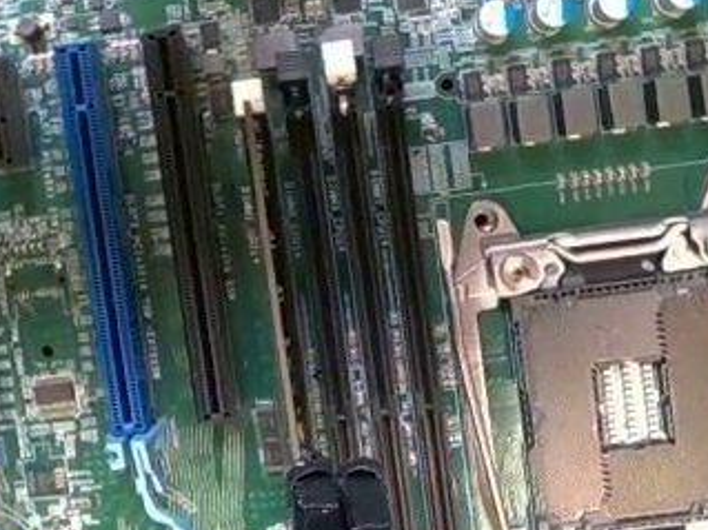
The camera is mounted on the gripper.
[request] Estimate the distance between the camera and the point at (x=587, y=276). No need to be exact. Tell me briefly.
[reply] Estimated at 207 mm.
[request] How far back from the lens is the point at (x=158, y=205)? No need to be exact. Answer in a sentence.
[reply] Its depth is about 203 mm.
[request] Looking at this photo, what's the depth of the point at (x=276, y=311)? No need to be exact. Tell me briefly.
[reply] Roughly 203 mm.
